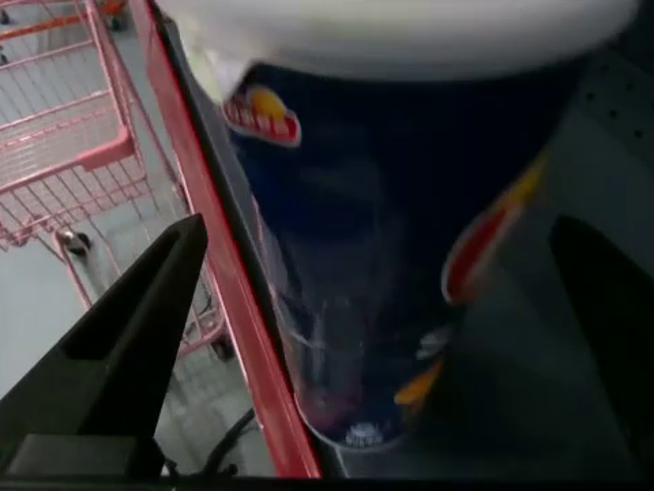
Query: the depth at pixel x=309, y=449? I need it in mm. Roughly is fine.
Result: 218 mm
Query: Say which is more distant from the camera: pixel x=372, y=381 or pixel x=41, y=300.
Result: pixel x=41, y=300
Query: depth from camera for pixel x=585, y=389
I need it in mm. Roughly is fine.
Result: 221 mm
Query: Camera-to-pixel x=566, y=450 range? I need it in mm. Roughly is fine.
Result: 205 mm
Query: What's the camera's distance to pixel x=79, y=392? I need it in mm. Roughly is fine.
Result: 74 mm
